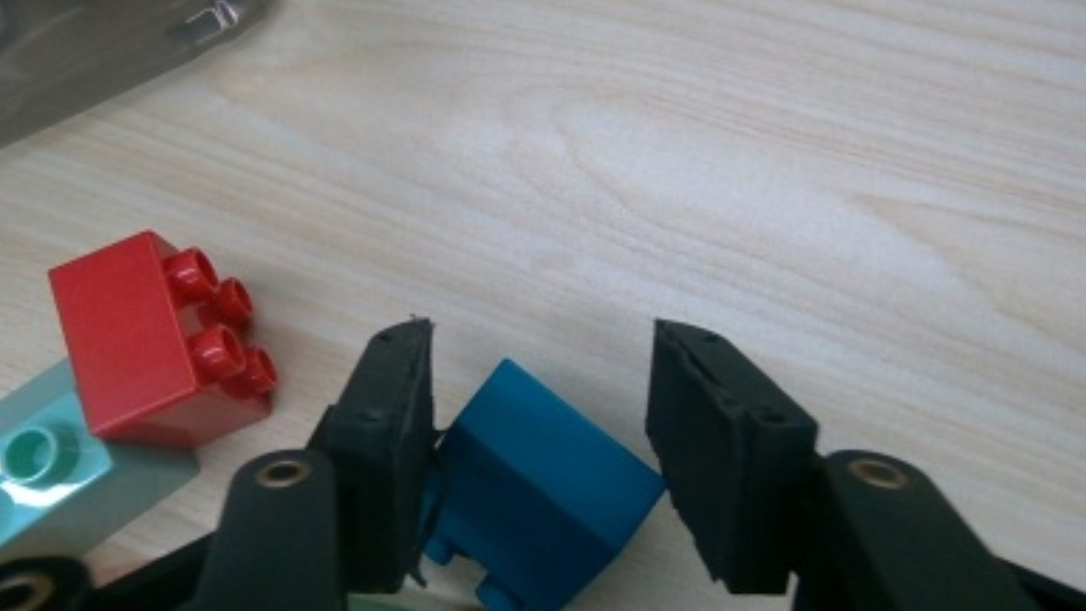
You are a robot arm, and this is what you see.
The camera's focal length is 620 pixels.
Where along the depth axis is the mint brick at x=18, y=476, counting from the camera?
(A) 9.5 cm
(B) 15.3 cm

(A)

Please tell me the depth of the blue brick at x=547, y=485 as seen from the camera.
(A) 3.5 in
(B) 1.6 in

(A)

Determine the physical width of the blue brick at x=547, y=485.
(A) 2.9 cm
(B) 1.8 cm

(A)

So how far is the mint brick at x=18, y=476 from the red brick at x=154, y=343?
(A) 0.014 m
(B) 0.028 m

(B)

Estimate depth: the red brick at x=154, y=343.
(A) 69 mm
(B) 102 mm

(B)

